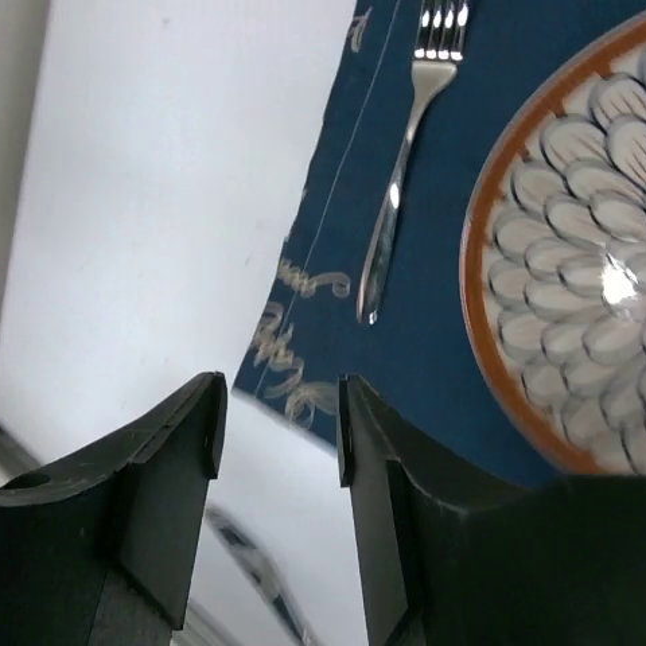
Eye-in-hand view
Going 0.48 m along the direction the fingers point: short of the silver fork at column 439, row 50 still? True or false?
False.
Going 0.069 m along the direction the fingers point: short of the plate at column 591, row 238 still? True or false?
True.
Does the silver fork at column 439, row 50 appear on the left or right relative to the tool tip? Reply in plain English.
To line up with the silver fork at column 439, row 50, the gripper must shift right.
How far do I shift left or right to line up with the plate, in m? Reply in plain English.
I need to move sideways to line up with the plate, and the move is 0.139 m to the right.
